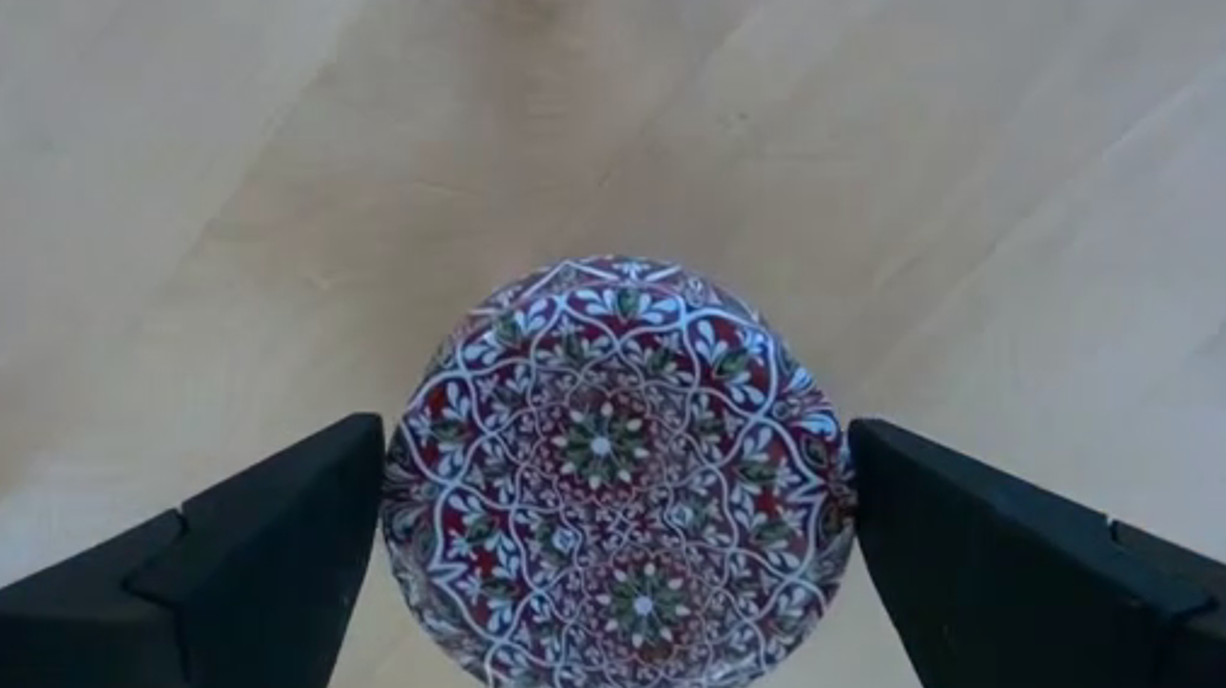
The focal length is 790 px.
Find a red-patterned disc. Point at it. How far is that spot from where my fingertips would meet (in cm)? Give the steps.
Where the fingertips would meet: at (610, 450), depth ≈ 11.0 cm
Red-patterned disc: at (619, 485), depth ≈ 9.9 cm
Ahead = object depth − fingertip depth = 9.9 − 11.0 = -1.1 cm
Right of the fingertips ≈ 0.0 cm
Down from the fingertips ≈ 0.3 cm
Distance = √(ahead² + right² + down²) = √((-1.1)² + 0.0² + 0.3²) = 1.1 cm
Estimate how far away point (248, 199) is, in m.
0.131
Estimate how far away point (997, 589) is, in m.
0.075
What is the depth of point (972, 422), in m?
0.135
